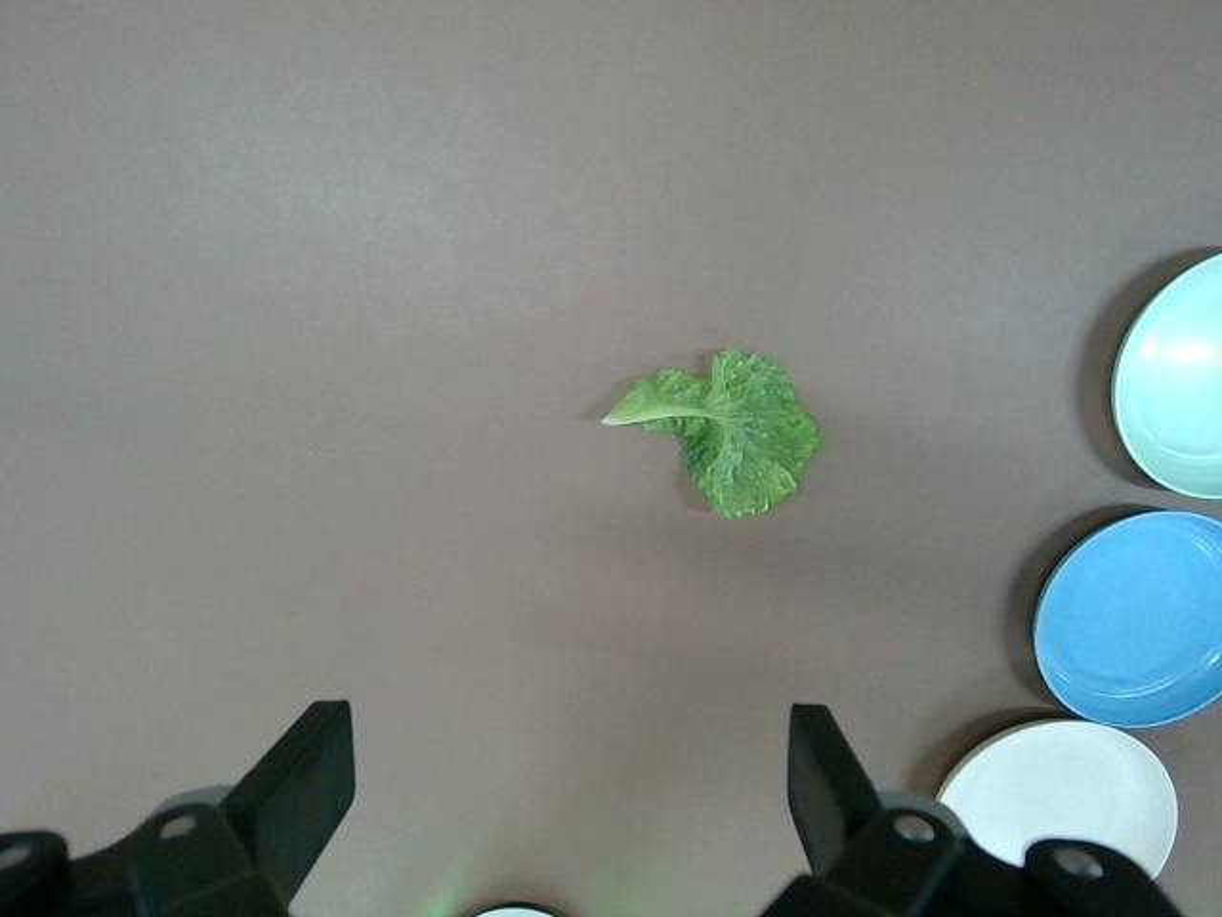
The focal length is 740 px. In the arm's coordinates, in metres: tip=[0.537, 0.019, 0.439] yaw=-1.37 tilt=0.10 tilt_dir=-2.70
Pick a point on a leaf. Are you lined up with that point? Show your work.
Leaf: pixel (745, 430)
Where the gripper would land: (591, 443)
Gap right in the picture ~ 0.122 m
Gap up in the picture ~ 0.010 m
Picture right, in the arm's axes = (cos(yaw), sin(yaw)) = (cos(-1.37), sin(-1.37)) = (0.199, -0.980)
Picture up, in the arm's axes = (-sin(yaw), cos(yaw)) = (0.980, 0.199)
Move = gap right * picture right + gap up * picture up = 0.122 * (0.199, -0.980) + 0.010 * (0.980, 0.199) = (0.034, -0.118) m
Goal = tip + move = (0.537, 0.019) + (0.034, -0.118) = (0.571, -0.099) m
Length of the move = sqrt(0.034**2 + (-0.118)**2) = 0.123 m
Lined up (within 0.02 m)? 0.123 >= 0.02, so no
